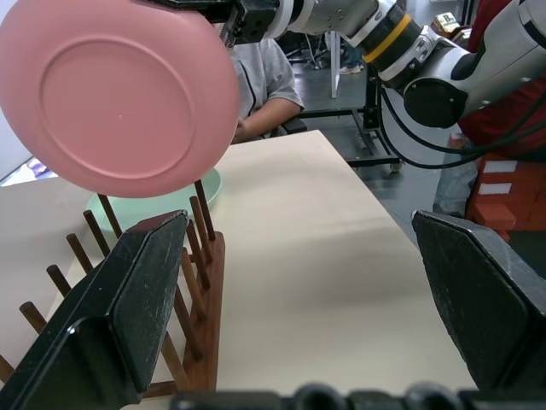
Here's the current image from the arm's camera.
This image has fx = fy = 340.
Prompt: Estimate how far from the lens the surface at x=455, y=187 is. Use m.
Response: About 1.120 meters from the camera.

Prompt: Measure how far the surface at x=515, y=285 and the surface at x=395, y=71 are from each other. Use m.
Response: That's roughly 0.339 meters.

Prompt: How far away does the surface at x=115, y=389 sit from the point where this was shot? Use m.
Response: About 0.066 meters.

